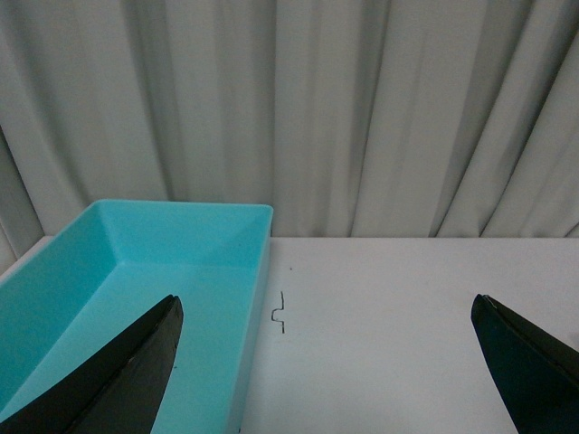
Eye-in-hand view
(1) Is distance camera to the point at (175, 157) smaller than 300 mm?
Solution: no
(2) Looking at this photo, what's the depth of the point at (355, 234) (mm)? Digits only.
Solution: 596
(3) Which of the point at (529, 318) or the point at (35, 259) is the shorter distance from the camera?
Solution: point at (35, 259)
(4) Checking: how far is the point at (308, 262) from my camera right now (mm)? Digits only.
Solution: 540
